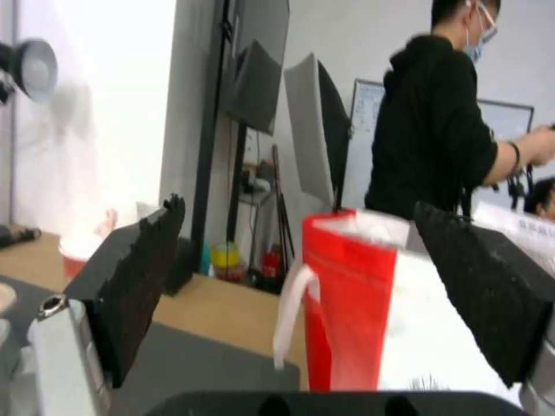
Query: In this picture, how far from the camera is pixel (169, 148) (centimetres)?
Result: 91.4 cm from the camera.
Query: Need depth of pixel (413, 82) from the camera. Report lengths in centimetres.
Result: Its depth is about 94.5 cm.
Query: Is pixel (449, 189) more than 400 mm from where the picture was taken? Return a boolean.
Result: true
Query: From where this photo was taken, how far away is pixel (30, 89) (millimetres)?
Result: Roughly 727 mm from the viewpoint.
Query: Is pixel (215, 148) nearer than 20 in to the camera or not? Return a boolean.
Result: false
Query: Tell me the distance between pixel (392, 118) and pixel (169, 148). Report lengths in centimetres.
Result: Approximately 77.4 cm.
